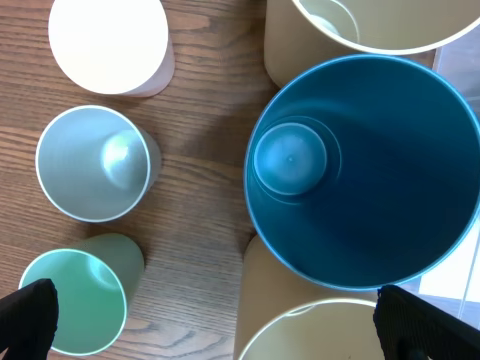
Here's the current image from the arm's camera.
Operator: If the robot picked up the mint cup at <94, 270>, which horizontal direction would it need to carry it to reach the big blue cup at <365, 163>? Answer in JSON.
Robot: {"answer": "right"}
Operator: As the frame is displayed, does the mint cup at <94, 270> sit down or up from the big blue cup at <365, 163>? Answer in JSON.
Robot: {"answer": "down"}
